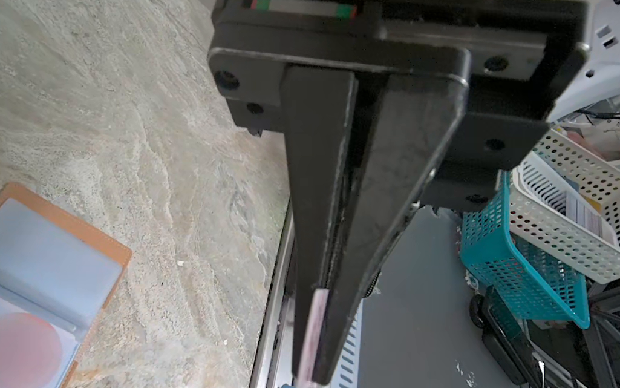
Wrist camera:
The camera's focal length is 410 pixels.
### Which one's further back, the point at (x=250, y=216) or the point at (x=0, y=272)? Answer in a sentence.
For the point at (x=250, y=216) versus the point at (x=0, y=272), the deeper object is the point at (x=250, y=216).

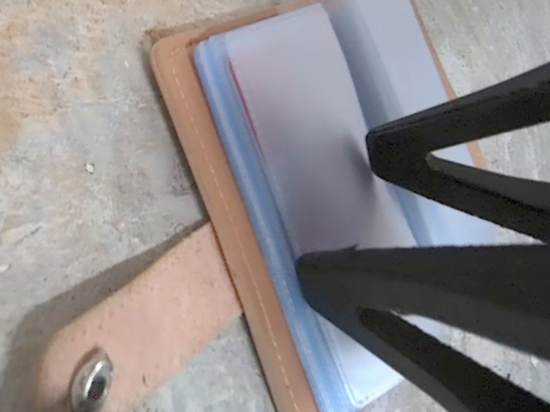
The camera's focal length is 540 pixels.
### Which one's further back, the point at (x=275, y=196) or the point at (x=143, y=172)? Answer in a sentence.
For the point at (x=275, y=196) versus the point at (x=143, y=172), the deeper object is the point at (x=275, y=196).

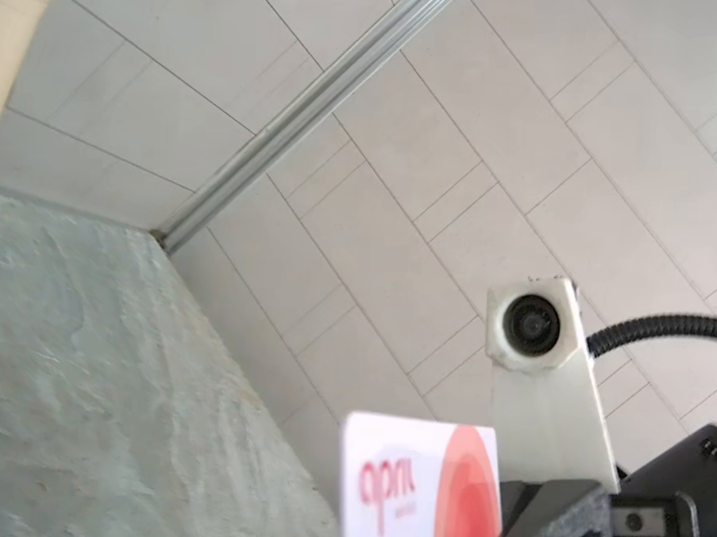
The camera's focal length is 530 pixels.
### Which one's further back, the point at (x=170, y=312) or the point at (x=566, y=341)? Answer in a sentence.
For the point at (x=170, y=312) versus the point at (x=566, y=341), the deeper object is the point at (x=170, y=312).

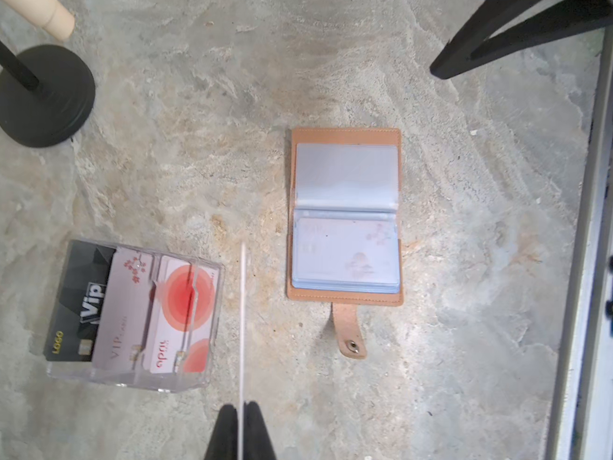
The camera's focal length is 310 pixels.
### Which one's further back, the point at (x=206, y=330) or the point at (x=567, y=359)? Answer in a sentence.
For the point at (x=206, y=330) versus the point at (x=567, y=359), the deeper object is the point at (x=567, y=359).

